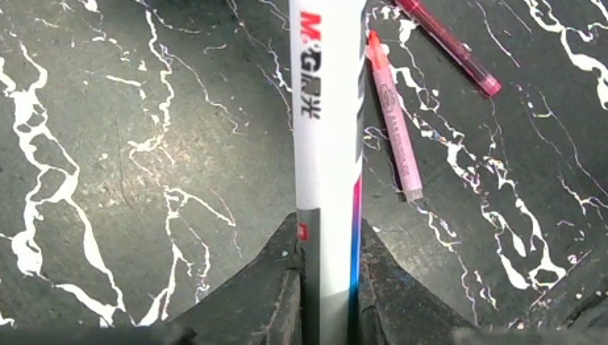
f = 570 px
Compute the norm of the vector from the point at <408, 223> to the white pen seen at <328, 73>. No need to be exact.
Straight line: 27 cm.
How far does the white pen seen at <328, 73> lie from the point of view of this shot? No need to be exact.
Depth: 7 cm.
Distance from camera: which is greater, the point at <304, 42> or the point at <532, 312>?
That would be the point at <532, 312>.
